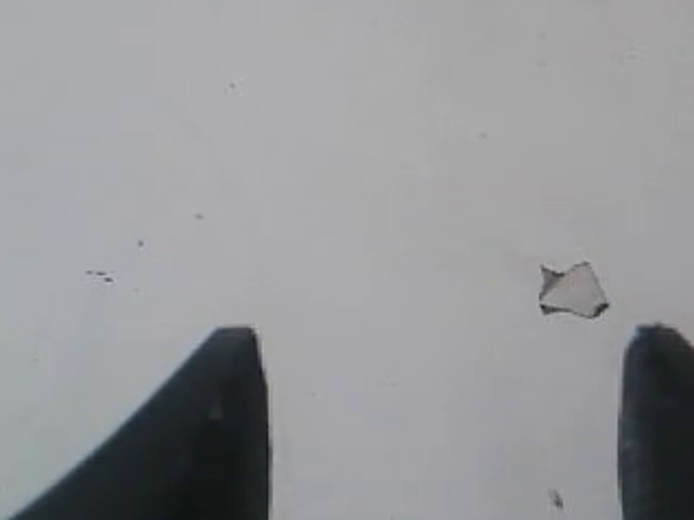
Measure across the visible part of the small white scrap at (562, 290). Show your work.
Physical span ≈ 1.9 cm
Endpoints: (540, 290), (603, 290)
Span in pixels = 603 - 540 = 63 px
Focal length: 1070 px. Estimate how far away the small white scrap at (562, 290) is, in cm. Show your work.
Distance = focal length × physical span / span in pixels = 1070 × 1.9 / 63 = 32.3 cm
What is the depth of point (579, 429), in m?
0.280
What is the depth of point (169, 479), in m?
0.087
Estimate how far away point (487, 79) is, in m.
0.399
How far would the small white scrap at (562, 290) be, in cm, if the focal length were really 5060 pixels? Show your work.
Distance = focal length × physical span / span in pixels = 5060 × 1.9 / 63 = 152.6 cm
